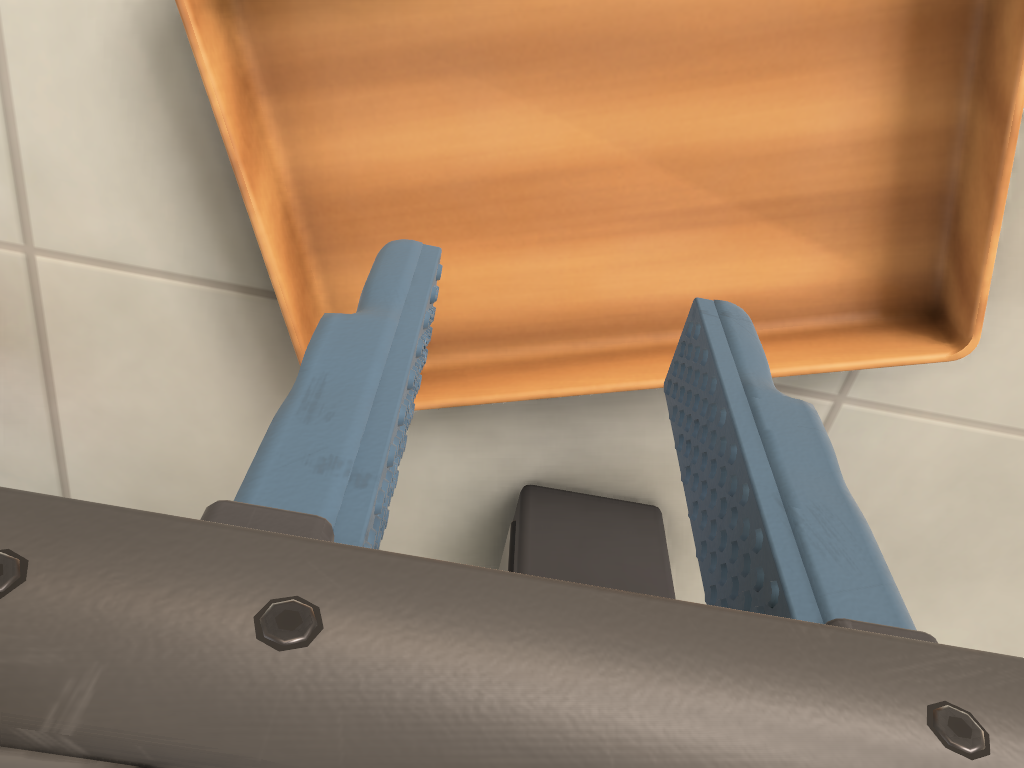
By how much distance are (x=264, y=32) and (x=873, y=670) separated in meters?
0.241

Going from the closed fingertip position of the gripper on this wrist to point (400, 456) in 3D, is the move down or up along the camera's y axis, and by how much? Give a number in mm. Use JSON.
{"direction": "down", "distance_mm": 22}

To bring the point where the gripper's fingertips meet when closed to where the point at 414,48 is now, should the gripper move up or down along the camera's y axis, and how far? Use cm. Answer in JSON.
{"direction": "up", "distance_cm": 8.7}

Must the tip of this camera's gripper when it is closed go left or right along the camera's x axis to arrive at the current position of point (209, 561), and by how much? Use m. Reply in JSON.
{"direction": "left", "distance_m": 0.031}

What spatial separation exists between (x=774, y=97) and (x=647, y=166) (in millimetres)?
42

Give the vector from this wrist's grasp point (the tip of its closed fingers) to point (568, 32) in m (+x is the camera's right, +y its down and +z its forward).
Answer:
(0.008, -0.090, 0.088)

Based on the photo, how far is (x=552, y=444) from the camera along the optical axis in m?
0.331

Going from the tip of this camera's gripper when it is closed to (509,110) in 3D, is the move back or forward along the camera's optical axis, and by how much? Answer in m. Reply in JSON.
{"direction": "forward", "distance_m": 0.101}

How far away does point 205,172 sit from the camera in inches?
10.79

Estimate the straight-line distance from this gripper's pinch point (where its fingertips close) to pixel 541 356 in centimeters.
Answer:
14.6

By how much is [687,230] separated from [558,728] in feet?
0.769

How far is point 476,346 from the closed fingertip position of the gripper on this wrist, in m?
0.150

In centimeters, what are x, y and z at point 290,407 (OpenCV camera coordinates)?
(-2.7, 0.3, 9.9)

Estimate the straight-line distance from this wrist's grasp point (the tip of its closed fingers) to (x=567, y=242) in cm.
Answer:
13.0

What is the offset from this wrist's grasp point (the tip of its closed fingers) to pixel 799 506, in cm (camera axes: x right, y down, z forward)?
(2.7, 2.7, -5.0)

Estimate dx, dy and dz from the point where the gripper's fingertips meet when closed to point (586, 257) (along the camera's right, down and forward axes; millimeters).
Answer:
(17, -31, 127)

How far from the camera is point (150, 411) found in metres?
0.330

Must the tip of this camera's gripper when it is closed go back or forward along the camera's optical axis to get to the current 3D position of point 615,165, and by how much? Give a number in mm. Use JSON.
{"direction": "forward", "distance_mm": 109}

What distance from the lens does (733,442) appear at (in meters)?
0.115

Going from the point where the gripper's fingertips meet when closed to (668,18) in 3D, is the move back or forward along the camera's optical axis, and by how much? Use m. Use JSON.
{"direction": "forward", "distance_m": 0.084}
